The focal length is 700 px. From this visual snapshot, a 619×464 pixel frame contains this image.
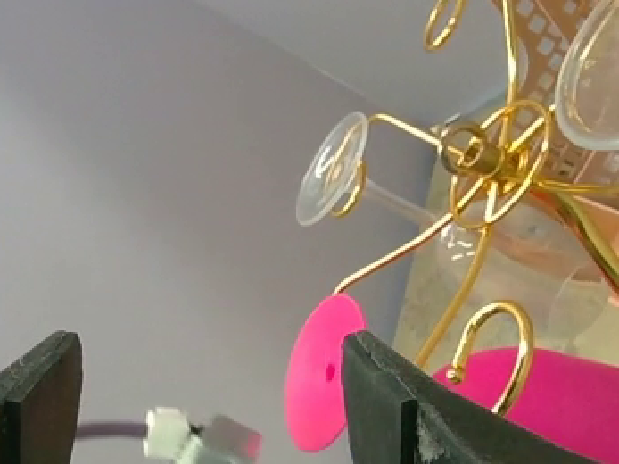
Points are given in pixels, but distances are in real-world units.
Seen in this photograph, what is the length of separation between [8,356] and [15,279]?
9.1cm

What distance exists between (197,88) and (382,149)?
29.3 centimetres

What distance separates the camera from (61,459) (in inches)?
4.84

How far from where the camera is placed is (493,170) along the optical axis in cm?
29.1

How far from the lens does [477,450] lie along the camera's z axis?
0.086 m

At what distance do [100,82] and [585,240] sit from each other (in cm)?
72.9

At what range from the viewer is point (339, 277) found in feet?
3.197

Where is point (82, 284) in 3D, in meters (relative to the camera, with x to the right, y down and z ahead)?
(-0.274, 0.063, 0.820)

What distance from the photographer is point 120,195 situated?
0.869 meters

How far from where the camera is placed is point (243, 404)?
870 millimetres

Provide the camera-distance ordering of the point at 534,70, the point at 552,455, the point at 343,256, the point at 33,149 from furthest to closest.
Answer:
1. the point at 343,256
2. the point at 33,149
3. the point at 534,70
4. the point at 552,455

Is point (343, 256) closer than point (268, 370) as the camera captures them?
No

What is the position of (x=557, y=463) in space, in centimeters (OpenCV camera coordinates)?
(2.8, 2.7, 8.3)

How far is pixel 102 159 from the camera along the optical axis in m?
0.870

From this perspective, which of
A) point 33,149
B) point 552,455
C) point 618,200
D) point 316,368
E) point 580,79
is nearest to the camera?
point 552,455

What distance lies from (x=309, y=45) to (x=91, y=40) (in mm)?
302

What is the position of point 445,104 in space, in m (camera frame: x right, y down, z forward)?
(0.191, -0.183, 1.055)

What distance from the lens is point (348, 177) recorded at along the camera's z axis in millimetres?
375

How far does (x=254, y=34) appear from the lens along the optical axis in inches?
39.86

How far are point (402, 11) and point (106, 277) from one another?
49.7 centimetres

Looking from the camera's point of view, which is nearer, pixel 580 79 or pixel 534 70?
pixel 580 79

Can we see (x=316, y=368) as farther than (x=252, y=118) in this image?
No

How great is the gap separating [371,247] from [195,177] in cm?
27.0
